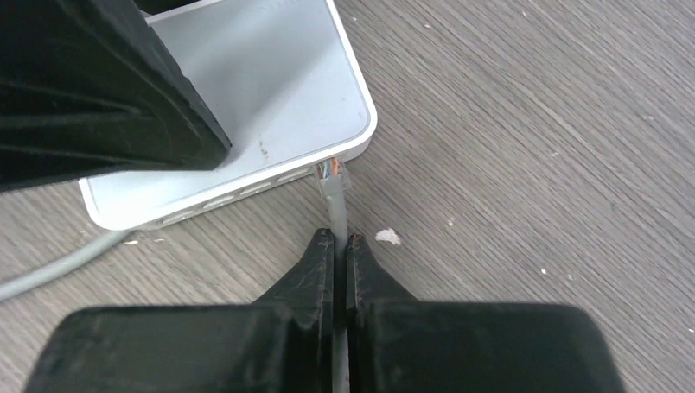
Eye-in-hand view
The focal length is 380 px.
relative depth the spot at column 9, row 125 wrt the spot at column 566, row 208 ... -9.1 centimetres.
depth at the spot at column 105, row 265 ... 15.0 centimetres.
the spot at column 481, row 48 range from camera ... 16.7 centimetres.
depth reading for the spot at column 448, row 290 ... 15.5 centimetres.
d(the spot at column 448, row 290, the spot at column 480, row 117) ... 7.6 centimetres.
